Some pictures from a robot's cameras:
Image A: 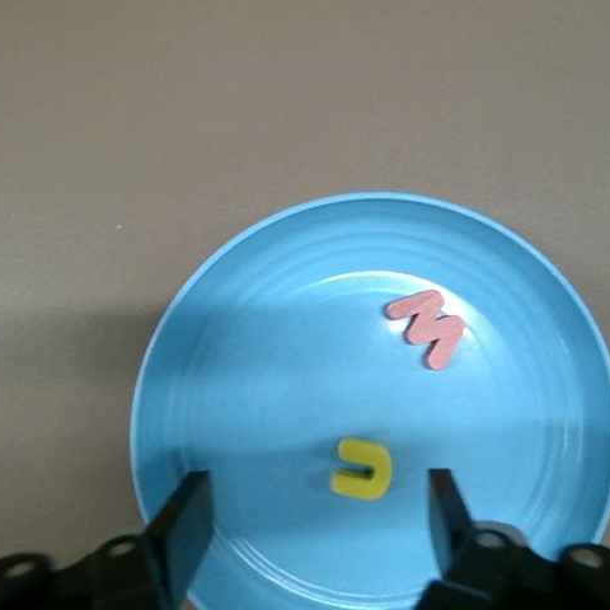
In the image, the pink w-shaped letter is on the right.
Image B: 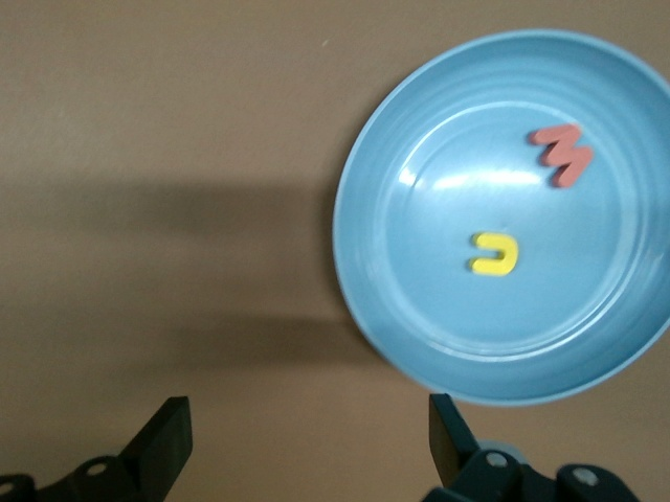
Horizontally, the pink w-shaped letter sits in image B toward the right.
